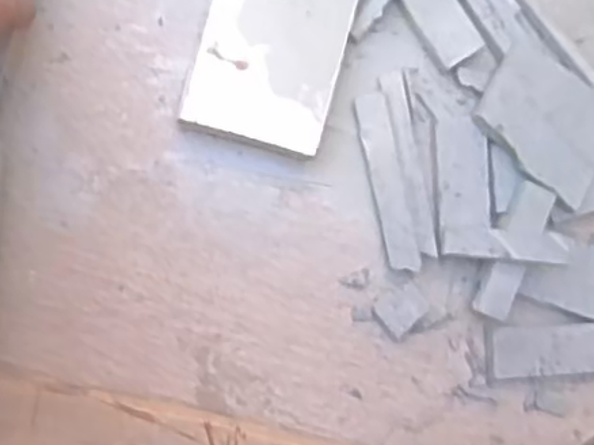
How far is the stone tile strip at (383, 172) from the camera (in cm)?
55.7
